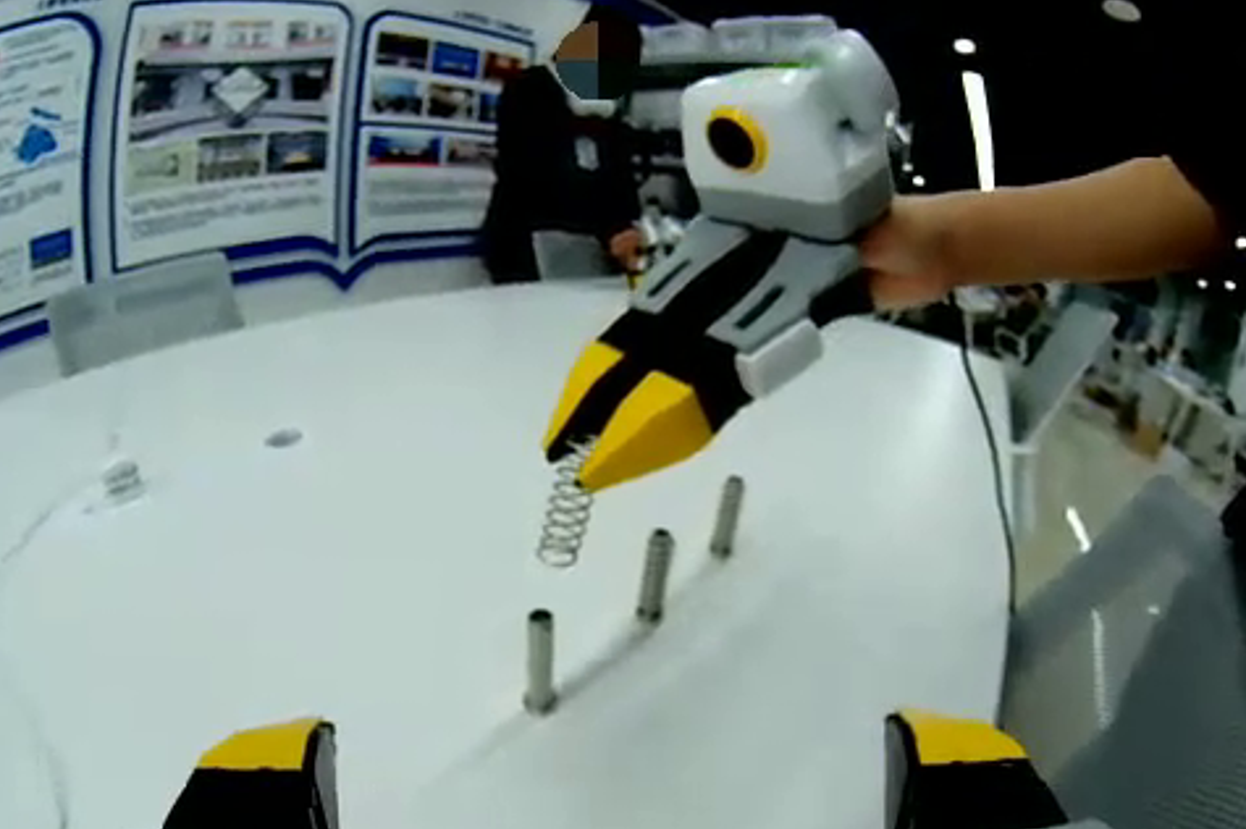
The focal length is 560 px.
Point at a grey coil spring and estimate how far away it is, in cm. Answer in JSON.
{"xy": [570, 502], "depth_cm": 20.8}
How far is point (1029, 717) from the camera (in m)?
0.246
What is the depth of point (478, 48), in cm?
204.1
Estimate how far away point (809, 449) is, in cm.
56.4
